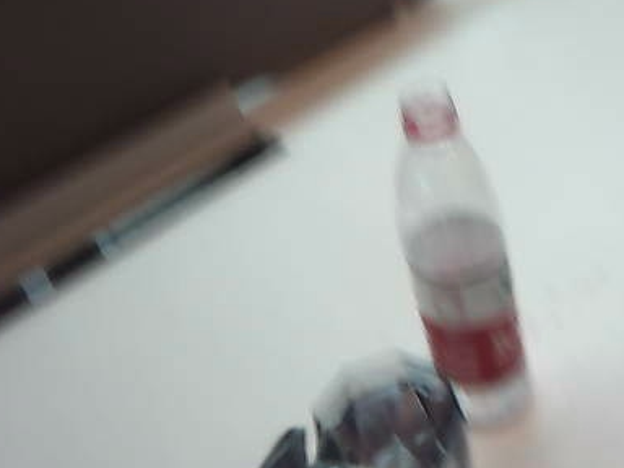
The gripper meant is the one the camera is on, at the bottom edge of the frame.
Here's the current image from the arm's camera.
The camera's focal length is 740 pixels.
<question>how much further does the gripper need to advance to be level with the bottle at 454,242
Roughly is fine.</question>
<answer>About 285 millimeters, forward only.</answer>
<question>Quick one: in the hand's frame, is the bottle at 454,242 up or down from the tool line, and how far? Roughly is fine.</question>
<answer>Go 167 millimeters down.</answer>
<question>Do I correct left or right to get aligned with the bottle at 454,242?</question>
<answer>Looks like right.</answer>
